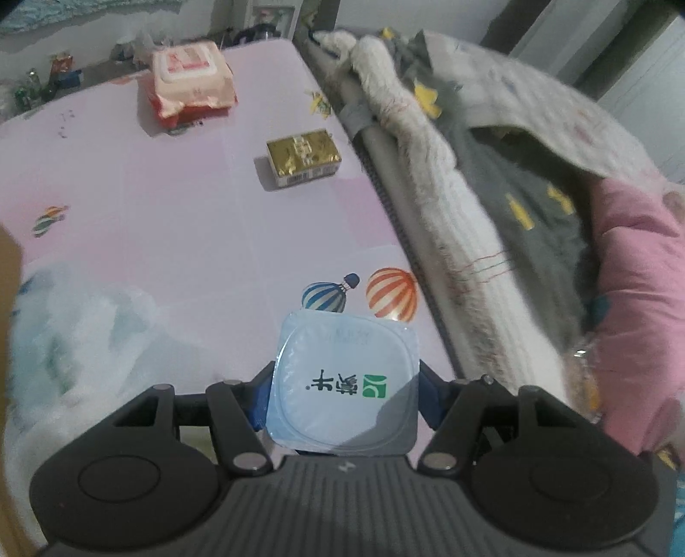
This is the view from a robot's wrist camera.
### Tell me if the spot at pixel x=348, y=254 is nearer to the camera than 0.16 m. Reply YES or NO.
NO

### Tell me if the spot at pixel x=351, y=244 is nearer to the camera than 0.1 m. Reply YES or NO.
NO

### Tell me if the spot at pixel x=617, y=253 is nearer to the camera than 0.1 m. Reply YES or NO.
NO

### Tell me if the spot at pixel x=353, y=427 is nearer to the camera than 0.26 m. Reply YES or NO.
YES

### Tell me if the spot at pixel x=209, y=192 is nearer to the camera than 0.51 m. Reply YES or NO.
YES

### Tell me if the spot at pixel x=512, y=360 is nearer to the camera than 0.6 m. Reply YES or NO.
YES

